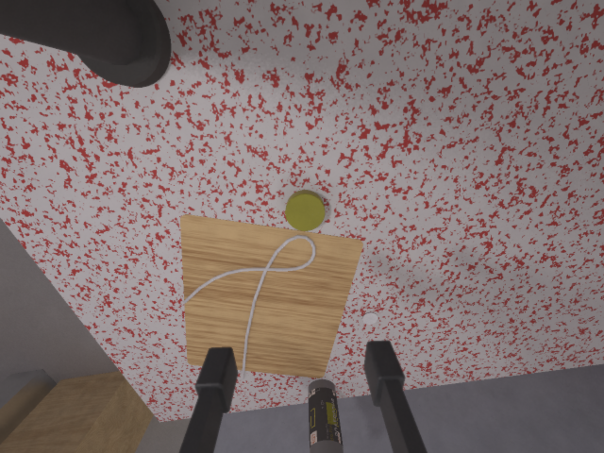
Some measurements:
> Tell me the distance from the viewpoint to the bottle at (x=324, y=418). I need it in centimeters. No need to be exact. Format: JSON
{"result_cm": 39}
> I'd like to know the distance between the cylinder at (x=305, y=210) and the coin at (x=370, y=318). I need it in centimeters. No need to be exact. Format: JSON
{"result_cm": 22}
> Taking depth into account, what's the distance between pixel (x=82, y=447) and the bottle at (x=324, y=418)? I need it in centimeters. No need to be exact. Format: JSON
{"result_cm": 138}
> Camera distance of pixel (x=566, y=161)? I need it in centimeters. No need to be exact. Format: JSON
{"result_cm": 29}
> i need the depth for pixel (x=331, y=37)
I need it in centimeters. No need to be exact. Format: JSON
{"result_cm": 24}
